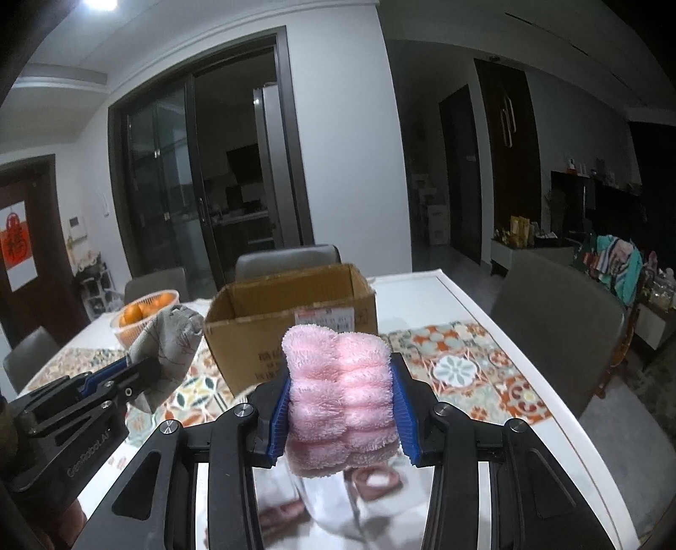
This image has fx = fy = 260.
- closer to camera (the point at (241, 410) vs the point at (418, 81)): point at (241, 410)
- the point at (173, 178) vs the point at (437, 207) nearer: point at (173, 178)
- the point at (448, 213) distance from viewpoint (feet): 10.8
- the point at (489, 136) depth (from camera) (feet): 6.1
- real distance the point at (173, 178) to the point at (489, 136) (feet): 8.9
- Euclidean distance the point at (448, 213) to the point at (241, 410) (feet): 12.2
